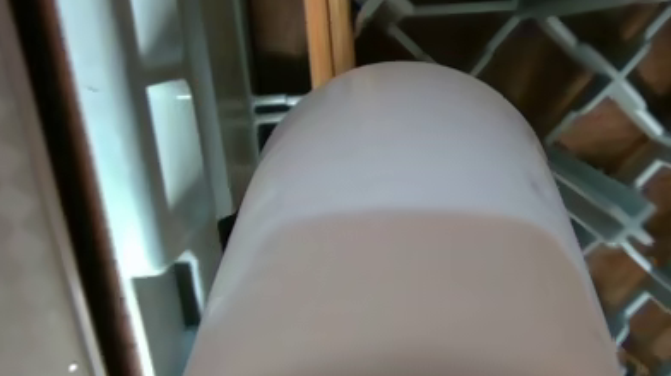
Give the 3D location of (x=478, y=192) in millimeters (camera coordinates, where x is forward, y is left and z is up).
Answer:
(76, -20, -1)

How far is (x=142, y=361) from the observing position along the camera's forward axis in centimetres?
12.5

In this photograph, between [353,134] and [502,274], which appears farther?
[353,134]

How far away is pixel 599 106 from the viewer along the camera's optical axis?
0.200 m

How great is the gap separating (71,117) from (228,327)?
172 millimetres

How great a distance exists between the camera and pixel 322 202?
0.250 ft

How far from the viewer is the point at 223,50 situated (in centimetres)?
16.7

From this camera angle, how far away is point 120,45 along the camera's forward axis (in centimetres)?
10.9

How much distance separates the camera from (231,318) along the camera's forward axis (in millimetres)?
68

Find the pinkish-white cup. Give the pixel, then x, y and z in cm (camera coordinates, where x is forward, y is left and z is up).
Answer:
[403,308], at (5.9, -0.7, -1.3)

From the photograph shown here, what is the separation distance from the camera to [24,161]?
0.215 meters

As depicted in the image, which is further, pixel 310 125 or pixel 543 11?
pixel 543 11

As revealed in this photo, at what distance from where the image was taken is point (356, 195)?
7.5 centimetres

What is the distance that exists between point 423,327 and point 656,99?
18.7 cm

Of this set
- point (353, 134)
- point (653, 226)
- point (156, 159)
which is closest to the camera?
point (353, 134)

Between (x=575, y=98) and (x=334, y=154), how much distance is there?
0.142 meters

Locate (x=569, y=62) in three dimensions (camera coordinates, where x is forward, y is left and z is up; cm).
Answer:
(19.5, -8.4, 4.5)
